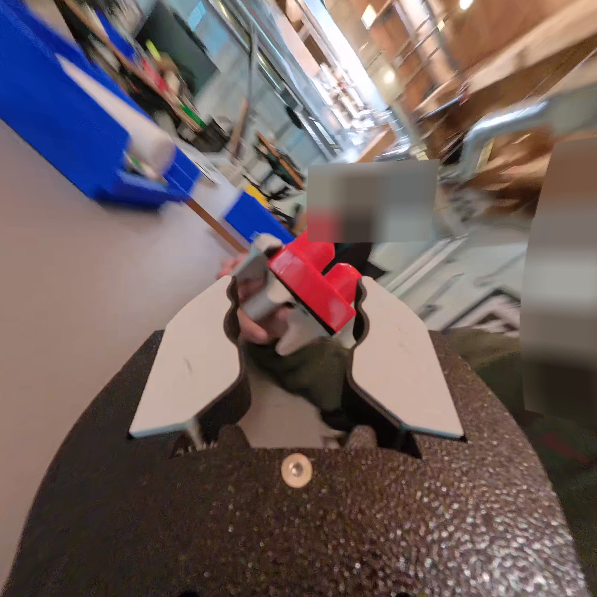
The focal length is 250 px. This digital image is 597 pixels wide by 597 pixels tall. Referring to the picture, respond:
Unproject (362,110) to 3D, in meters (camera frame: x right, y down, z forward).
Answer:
(1.075, -3.177, 4.234)

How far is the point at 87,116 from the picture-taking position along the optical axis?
28.7 cm

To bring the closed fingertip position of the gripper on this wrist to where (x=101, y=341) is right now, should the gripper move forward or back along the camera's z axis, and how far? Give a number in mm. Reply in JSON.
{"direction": "forward", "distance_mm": 54}

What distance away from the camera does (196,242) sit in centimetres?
50.2

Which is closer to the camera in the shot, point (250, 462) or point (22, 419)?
point (250, 462)

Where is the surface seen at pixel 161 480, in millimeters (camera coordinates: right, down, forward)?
(-26, 35, 48)

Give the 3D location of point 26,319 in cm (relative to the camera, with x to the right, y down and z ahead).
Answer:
(-18.2, 1.4, 16.7)

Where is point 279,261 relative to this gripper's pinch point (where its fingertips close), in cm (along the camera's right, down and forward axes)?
(-1.1, -1.2, 0.7)

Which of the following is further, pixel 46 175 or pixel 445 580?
pixel 46 175

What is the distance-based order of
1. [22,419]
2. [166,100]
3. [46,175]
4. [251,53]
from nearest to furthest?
[22,419] → [46,175] → [251,53] → [166,100]

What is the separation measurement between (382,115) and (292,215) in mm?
3293

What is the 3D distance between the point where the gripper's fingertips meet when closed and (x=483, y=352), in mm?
371

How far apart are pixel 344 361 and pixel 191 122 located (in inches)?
183.84

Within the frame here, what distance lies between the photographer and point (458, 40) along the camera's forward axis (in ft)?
8.987

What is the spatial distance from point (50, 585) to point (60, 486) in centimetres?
1.7

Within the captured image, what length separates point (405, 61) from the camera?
10.944ft

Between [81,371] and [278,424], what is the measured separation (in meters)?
0.204

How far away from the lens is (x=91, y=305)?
0.214 meters

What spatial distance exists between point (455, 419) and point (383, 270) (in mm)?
1273

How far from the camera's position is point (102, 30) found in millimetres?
2213

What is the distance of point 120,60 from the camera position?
2361 mm

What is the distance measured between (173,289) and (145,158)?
0.260m

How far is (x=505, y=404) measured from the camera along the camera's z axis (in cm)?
31.6

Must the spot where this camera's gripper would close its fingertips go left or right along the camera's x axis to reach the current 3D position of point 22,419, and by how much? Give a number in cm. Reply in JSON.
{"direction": "left", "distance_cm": 14.5}

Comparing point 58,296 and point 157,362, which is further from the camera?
point 58,296

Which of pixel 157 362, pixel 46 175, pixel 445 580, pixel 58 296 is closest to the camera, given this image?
pixel 445 580

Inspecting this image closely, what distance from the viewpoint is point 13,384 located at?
0.139 meters
